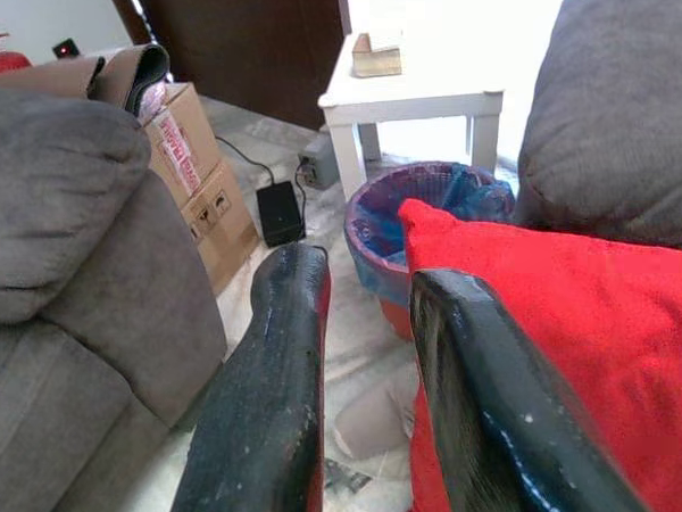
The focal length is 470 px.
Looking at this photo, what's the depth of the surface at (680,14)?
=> The range from the camera to the surface at (680,14) is 0.431 m.
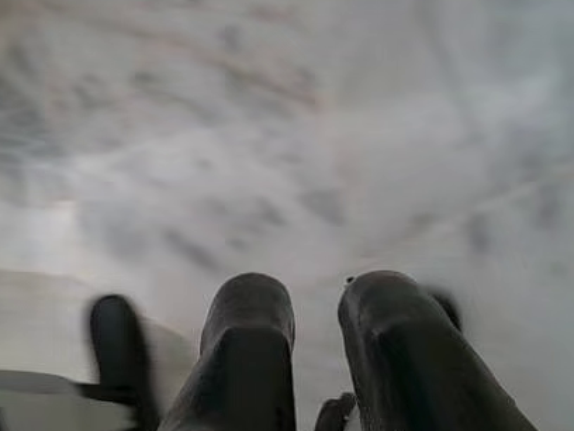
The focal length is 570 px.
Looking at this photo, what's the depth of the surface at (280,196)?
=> The range from the camera to the surface at (280,196) is 0.618 m.
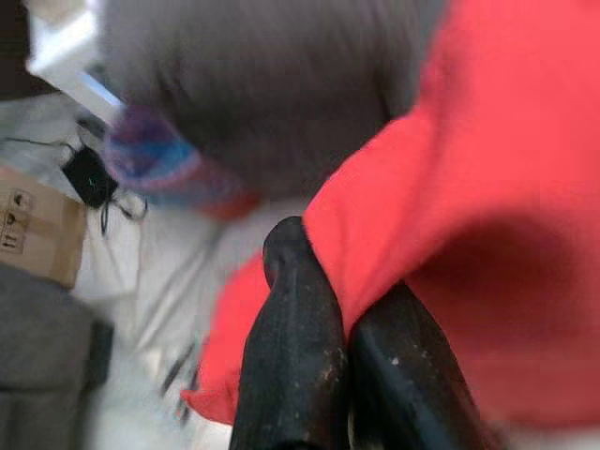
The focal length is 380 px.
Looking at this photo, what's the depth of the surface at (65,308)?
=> The range from the camera to the surface at (65,308) is 0.737 m.
